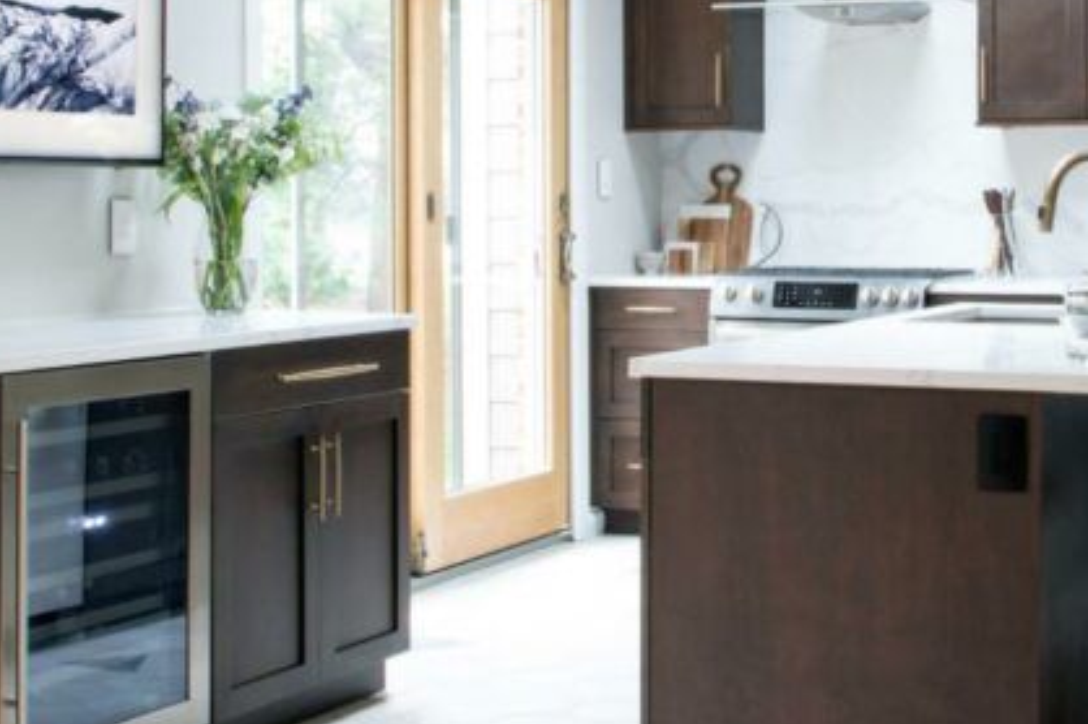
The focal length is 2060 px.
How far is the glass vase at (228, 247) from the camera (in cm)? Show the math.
Endpoints: (227, 194), (223, 314)
True size ≈ 27.2 cm
Apparent size = √((227 - 223)² + (314 - 194)²) = 120 px
Distance from the camera = focal length × true size / apparent size = 2060 × 27.2 / 120 = 466.9 cm
